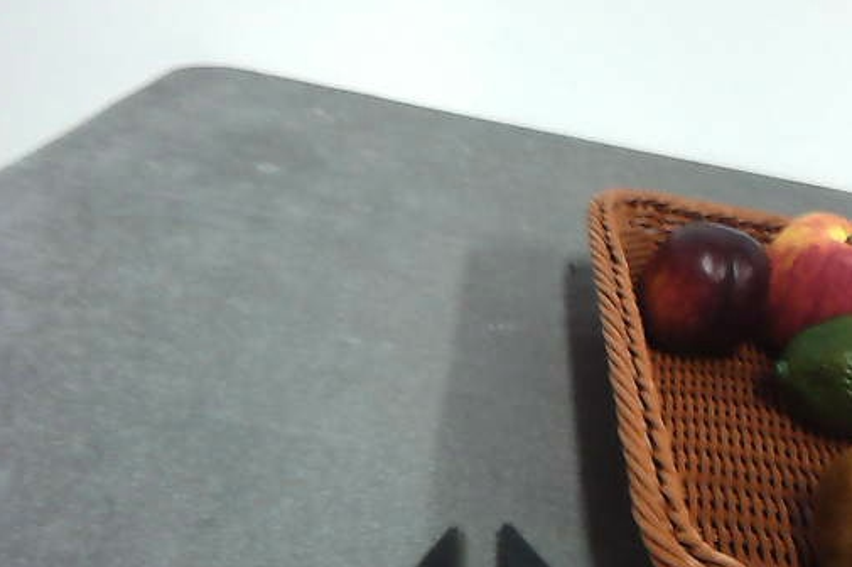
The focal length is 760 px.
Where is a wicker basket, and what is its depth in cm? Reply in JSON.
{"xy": [670, 517], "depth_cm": 21.5}
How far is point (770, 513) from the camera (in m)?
0.302
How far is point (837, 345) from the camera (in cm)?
33.5
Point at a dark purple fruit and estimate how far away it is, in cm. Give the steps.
Location: (706, 287)
Edge pixels: (702, 221), (702, 353)
Span in the image = 353 - 221 = 132 px
Physical span ≈ 6.5 cm
Distance = focal length · physical span / span in the image = 760 · 6.5 / 132 = 37.4 cm
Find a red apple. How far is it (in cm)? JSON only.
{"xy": [839, 267], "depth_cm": 36.3}
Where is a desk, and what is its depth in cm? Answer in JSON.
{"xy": [184, 400], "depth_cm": 30.7}
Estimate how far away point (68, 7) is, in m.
0.646
